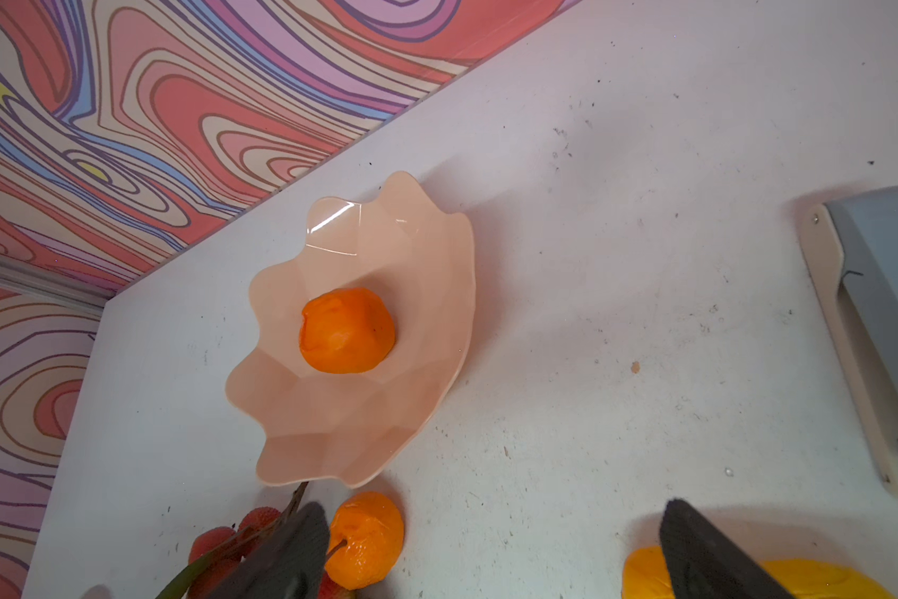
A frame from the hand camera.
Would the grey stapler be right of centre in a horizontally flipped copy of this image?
no
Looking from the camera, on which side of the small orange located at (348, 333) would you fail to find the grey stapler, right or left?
left
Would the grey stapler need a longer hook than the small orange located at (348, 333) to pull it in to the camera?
no
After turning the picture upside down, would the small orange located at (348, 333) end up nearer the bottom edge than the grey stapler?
no
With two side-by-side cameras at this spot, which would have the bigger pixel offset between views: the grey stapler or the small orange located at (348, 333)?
the grey stapler
